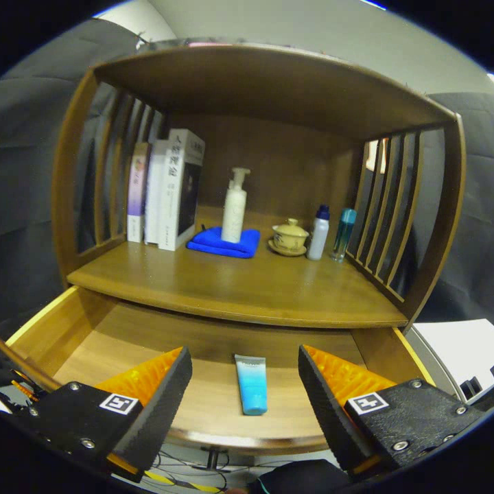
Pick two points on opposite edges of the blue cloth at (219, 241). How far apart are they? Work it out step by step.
True size ≈ 14.1 cm
Edge pixels: (191, 239), (257, 244)
Apparent size = sqrt((257 - 191)^2 + (244 - 239)^2) = 66 px
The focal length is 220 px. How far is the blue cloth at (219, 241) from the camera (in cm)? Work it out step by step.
Depth = focal length * true size / apparent size = 220 * 14.1 / 66 = 47.0 cm
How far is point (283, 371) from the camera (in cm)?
29.4
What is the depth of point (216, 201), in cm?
56.2
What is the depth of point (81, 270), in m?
0.289
